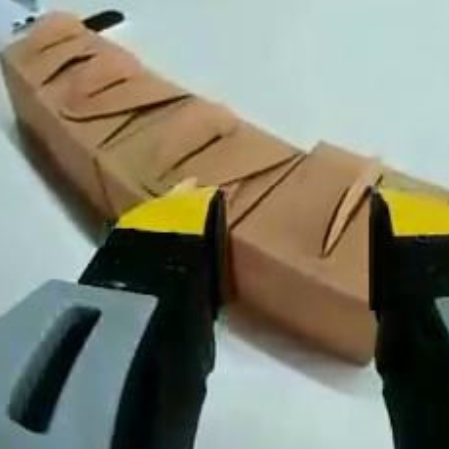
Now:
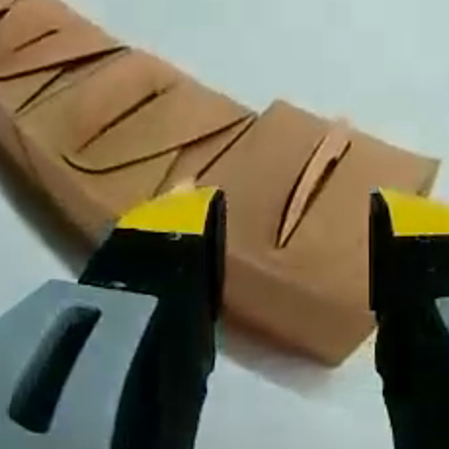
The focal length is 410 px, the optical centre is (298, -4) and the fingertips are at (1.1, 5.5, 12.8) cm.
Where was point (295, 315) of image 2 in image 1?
[330, 313]
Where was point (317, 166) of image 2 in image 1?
[355, 193]
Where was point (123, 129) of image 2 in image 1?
[193, 166]
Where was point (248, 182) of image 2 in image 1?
[298, 206]
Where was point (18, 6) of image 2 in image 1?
[89, 56]
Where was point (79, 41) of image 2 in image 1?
[148, 89]
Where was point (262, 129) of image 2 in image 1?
[309, 165]
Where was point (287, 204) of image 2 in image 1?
[331, 222]
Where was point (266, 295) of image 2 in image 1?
[308, 296]
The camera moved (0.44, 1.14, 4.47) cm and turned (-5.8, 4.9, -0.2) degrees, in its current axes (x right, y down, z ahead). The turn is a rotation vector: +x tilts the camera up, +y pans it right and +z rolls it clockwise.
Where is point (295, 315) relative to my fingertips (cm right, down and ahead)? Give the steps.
Same point in image 1: (330, 313)
Lens distortion: too large to triangulate
Depth ≈ 13.5 cm
Right of the camera ≈ -0.1 cm
Down from the camera ≈ 13.6 cm
Offset = (right, down, depth) − fingertips = (-0.1, 13.6, 13.5) − (1.1, 5.5, 12.8) = (-1.2, 8.1, 0.7) cm
Would the fingertips close on that exact spot? no
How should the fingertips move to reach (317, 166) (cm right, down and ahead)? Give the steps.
Same point in image 1: (355, 193)
Lens distortion: too large to triangulate
Depth ≈ 17.1 cm
Right of the camera ≈ 0.8 cm
Down from the camera ≈ 7.6 cm
Offset = (right, down, depth) − fingertips = (0.8, 7.6, 17.1) − (1.1, 5.5, 12.8) = (-0.3, 2.1, 4.3) cm
Would the fingertips close on that exact spot? no
